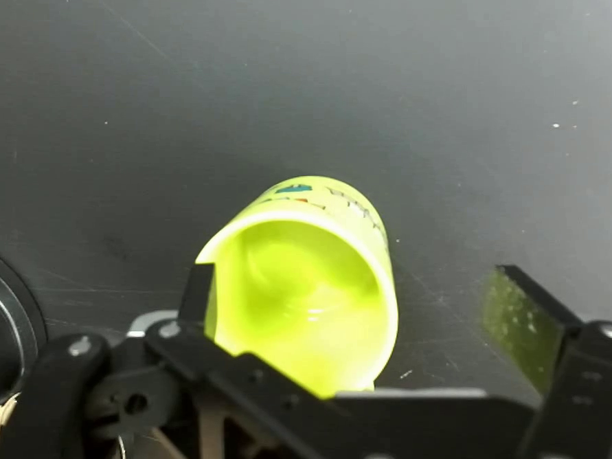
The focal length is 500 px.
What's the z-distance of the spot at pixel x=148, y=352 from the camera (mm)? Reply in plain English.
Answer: The camera is separated from the spot at pixel x=148, y=352 by 110 millimetres.
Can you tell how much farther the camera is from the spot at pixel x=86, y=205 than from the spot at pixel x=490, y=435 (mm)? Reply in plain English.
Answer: The spot at pixel x=86, y=205 is more remote from the camera than the spot at pixel x=490, y=435 by 216 millimetres.
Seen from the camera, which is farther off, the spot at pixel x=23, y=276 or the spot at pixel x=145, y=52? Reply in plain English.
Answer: Between the spot at pixel x=23, y=276 and the spot at pixel x=145, y=52, the object deeper in the scene is the spot at pixel x=23, y=276.
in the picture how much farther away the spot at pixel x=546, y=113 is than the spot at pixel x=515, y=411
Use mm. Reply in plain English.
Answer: Taking the spot at pixel x=515, y=411 as the reference, the spot at pixel x=546, y=113 is farther away by 164 millimetres.
